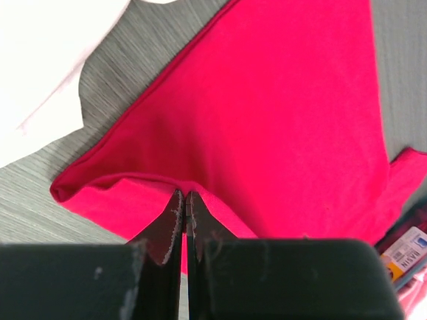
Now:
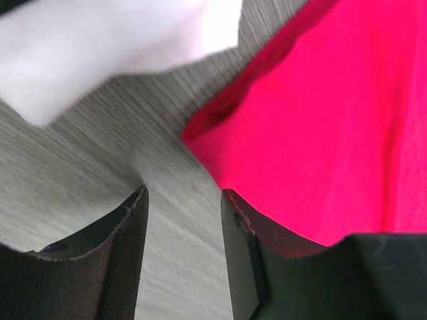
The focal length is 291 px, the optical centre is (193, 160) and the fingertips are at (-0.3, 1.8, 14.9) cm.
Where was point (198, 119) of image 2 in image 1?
[65, 171]
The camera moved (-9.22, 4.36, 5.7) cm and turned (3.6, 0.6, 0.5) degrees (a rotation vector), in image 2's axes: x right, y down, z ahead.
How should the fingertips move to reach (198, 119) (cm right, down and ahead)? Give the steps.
Match in image 1: (65, 171)
Lens distortion: small
With the camera's turn undone = (65, 171) rotated by (-3.6, -0.6, -0.5) degrees = (61, 191)
Shift in x = 61 - 198 = -137 px
Pixels from centre = 61 - 193 = -132 px
Depth = (focal length * move right - pixels from centre * move ahead) / shift = (291 * (-9.22) - (-132) * 5.7) / (-137) = (-2683.02 - (-752.4)) / (-137) = -1930.62 / (-137) = 14.1 cm
Right of the camera = (x - centre x) * depth / focal length = (198 - 193) * 14.1 / 291 = 0.2 cm
Down from the camera = (y - centre y) * depth / focal length = (119 - 160) * 14.1 / 291 = -2.0 cm
Offset = (right, down, depth) - fingertips = (0.2, -2.0, 14.1) - (-0.3, 1.8, 14.9) = (0.5, -3.8, -0.8) cm
Between the fingers? no
